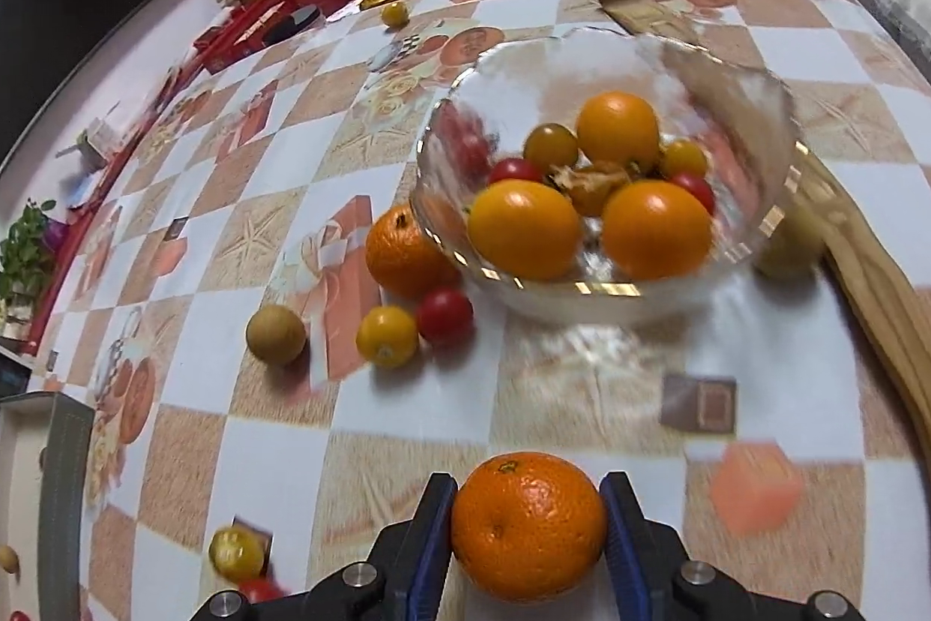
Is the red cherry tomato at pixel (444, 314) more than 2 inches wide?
nope
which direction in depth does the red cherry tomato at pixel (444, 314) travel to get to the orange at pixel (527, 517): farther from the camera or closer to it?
closer
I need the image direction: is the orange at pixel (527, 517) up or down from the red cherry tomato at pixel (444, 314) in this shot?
down
